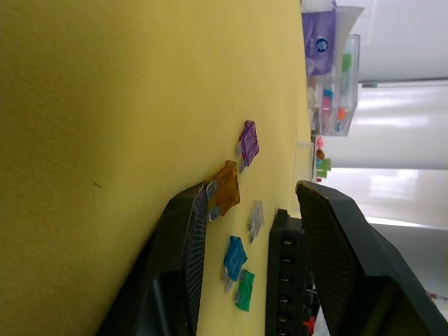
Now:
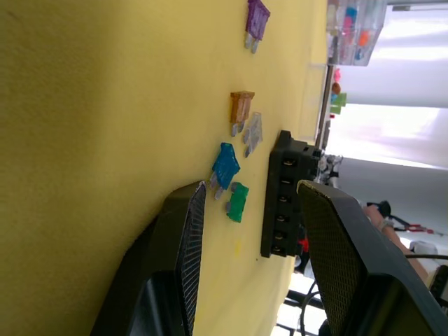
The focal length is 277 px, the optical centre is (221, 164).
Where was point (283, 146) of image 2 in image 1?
[282, 225]
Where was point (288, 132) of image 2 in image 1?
[285, 211]
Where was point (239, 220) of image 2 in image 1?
[247, 309]
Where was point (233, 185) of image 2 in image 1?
[241, 274]
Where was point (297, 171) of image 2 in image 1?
[296, 250]
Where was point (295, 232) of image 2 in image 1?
[300, 314]
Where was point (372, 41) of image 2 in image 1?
[349, 116]
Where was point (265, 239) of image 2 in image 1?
[269, 323]
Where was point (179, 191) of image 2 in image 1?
on the gripper
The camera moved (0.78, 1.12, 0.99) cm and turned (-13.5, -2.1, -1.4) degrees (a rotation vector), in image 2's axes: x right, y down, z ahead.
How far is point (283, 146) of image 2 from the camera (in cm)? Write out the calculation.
Match in image 1: (282, 225)
Lens distortion: small
Without the rotation = (282, 225) rotated by (13.5, 2.1, 1.4) degrees = (290, 161)
Parallax in y = 161 - 146 = 15 px
Pixels from centre = 161 - 164 = -3 px
Depth = (focal length · move down - pixels from centre · move ahead) / parallax = (277 · 1.12 - (-3) · 0.99) / 15 = (310.24 - (-2.97)) / 15 = 313.21 / 15 = 20.9 cm
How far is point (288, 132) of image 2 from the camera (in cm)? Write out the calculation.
Match in image 1: (285, 211)
Lens distortion: small
Without the rotation = (285, 211) rotated by (13.5, 2.1, 1.4) degrees = (295, 147)
Parallax in y = 147 - 132 = 15 px
Pixels from centre = 147 - 164 = -17 px
Depth = (focal length · move down - pixels from centre · move ahead) / parallax = (277 · 1.12 - (-17) · 0.99) / 15 = (310.24 - (-16.83)) / 15 = 327.07 / 15 = 21.8 cm
